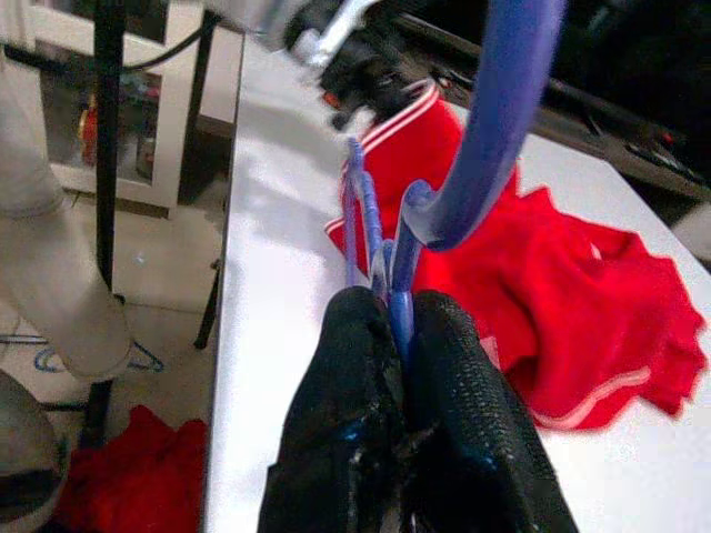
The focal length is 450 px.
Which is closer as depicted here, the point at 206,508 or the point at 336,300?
the point at 336,300

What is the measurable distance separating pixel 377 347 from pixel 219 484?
0.17 meters

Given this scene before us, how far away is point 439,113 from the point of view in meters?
0.29

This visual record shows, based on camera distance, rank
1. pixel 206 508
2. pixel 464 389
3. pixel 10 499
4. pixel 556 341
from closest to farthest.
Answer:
pixel 464 389
pixel 206 508
pixel 556 341
pixel 10 499

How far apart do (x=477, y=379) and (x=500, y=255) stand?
0.24 m

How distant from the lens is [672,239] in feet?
2.02

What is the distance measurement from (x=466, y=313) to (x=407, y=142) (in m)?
0.24

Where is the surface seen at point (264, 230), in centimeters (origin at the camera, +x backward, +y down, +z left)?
(-31.2, -2.3, 6.6)

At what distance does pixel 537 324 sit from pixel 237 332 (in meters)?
0.18

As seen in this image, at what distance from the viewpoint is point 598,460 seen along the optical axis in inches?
11.44

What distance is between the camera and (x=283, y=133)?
395 millimetres

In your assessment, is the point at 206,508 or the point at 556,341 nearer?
the point at 206,508

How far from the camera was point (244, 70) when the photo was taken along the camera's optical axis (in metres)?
0.44

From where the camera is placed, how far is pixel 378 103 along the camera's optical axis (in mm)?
303

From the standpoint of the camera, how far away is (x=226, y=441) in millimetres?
213

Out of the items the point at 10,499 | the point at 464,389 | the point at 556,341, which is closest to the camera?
the point at 464,389

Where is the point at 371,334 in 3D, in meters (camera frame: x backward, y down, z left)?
(-0.073, 0.012, -0.002)

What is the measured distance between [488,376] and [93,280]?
1.796 ft

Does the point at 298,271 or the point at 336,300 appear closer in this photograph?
the point at 336,300

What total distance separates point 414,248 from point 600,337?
9.49 inches

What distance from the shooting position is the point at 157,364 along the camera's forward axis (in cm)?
91.0

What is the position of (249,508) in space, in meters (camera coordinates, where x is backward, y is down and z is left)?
(-0.199, 0.109, 0.049)

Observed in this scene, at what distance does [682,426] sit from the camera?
1.150ft
